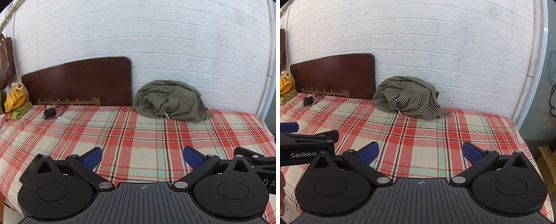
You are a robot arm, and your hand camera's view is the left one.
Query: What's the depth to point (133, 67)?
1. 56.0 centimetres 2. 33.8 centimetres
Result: 1
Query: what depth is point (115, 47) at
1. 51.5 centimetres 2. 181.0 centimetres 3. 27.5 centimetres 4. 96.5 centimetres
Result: 1
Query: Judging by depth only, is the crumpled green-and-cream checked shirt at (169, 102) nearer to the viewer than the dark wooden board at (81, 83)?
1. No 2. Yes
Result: 2
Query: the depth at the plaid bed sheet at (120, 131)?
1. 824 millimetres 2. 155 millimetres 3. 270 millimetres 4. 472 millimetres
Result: 4
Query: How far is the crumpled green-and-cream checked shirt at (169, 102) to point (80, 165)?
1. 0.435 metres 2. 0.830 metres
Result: 1
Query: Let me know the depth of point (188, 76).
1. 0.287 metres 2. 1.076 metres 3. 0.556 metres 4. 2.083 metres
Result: 3
